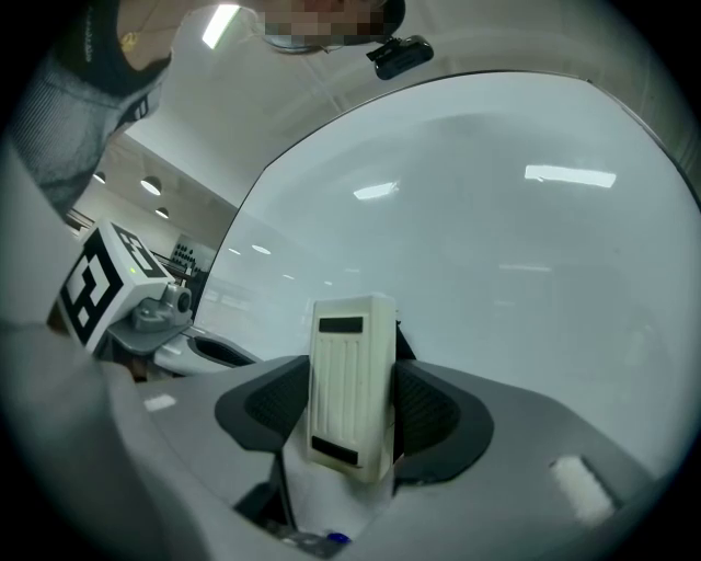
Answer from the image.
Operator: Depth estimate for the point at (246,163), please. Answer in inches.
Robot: 85.2 inches
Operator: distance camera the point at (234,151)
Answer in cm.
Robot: 194.4 centimeters
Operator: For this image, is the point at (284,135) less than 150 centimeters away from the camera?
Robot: no
